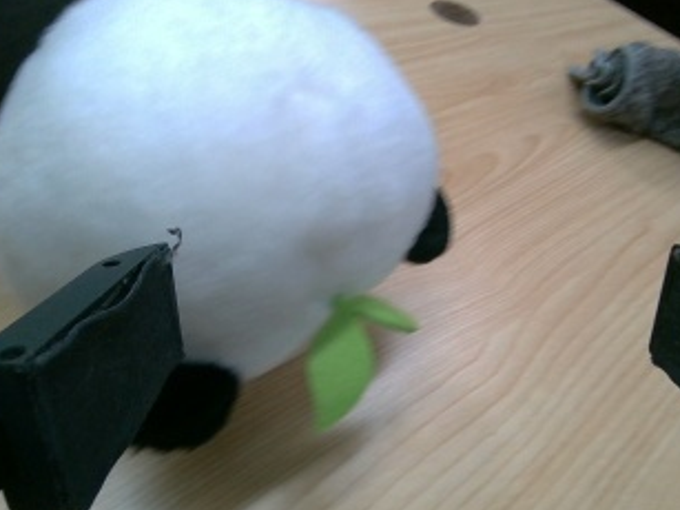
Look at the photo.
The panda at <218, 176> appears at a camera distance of 0.110 m.
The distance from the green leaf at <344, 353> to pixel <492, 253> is 0.143 m.
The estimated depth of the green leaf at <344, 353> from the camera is 0.132 m.
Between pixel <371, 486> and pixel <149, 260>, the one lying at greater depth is pixel <371, 486>.
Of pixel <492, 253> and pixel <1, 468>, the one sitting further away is pixel <492, 253>.
